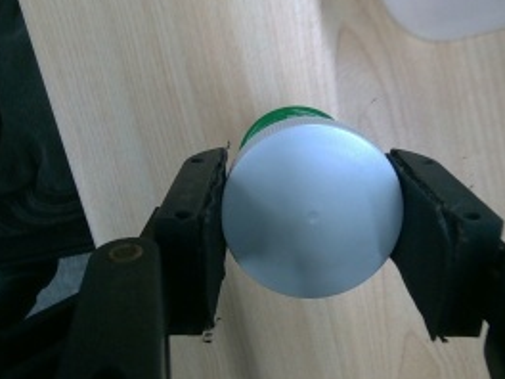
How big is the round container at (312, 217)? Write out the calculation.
Physical span ≈ 3.9 cm
Edge pixels: (230, 171), (392, 244)
Apparent span = √((392 − 230)² + (244 − 171)²) = 178 px
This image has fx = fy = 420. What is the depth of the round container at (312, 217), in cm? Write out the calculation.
Depth = focal length × physical span ÷ apparent span = 420 × 3.9 ÷ 178 = 9.2 cm
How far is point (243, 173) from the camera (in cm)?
8.7
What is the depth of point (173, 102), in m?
0.186
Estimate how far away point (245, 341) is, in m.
0.202
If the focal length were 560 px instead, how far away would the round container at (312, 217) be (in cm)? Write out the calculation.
Depth = focal length × physical span ÷ apparent span = 560 × 3.9 ÷ 178 = 12.3 cm
